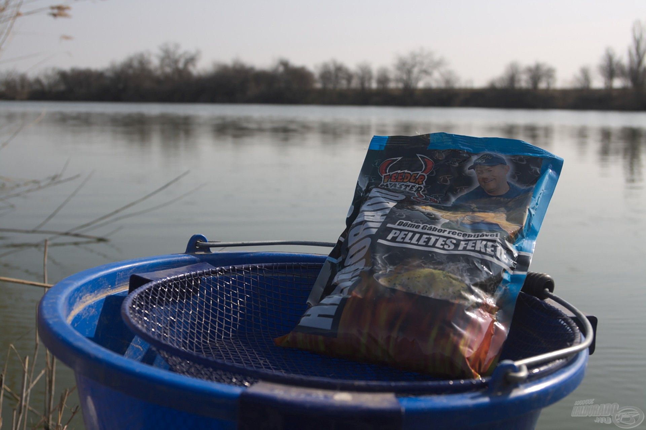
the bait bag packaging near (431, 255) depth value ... 789 millimetres
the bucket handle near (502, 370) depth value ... 613 millimetres
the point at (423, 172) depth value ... 889 millimetres
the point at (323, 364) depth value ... 807 millimetres
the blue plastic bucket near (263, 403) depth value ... 588 millimetres
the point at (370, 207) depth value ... 867 millimetres
